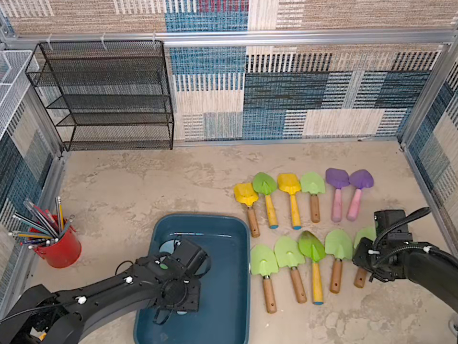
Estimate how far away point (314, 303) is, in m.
0.88
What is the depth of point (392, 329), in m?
0.85
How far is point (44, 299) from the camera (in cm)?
46.6
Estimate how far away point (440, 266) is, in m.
0.58
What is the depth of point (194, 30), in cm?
96.0
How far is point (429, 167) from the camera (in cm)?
115.6
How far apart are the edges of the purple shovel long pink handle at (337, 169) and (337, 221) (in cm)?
19.0
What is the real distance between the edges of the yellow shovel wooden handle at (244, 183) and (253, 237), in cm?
17.6
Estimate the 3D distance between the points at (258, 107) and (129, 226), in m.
0.55
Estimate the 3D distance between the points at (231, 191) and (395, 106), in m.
0.60
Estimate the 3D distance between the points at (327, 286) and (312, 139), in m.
0.54
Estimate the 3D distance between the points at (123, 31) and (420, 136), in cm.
97.0
